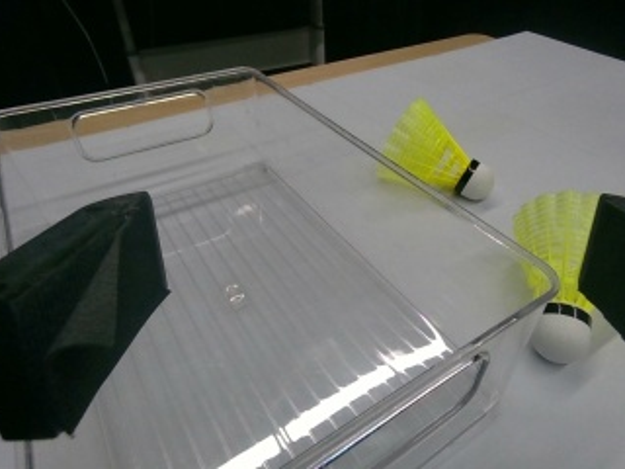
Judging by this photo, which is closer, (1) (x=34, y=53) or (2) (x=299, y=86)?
(2) (x=299, y=86)

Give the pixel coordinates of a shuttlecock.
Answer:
(553, 256)

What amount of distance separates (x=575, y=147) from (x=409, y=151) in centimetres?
18.5

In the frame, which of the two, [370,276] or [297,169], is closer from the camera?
[370,276]

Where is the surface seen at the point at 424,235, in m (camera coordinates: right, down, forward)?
(0.053, 0.000, 0.195)

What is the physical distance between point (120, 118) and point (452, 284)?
0.224m

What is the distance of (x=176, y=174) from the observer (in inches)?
12.57

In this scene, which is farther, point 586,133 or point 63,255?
point 586,133

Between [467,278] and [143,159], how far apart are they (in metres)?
0.230

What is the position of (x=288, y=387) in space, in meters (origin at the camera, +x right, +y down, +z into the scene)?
(-0.011, 0.069, 0.193)

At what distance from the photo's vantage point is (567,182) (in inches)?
12.38

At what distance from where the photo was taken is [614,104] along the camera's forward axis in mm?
431

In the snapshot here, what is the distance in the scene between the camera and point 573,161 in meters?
0.340

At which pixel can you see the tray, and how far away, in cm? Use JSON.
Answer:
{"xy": [272, 88], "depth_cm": 27.2}

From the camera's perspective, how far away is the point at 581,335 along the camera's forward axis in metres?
0.181

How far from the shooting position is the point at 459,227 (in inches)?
6.61

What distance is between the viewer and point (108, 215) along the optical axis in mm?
77

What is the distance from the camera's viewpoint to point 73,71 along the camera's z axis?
4.436 feet

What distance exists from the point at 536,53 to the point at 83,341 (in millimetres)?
671
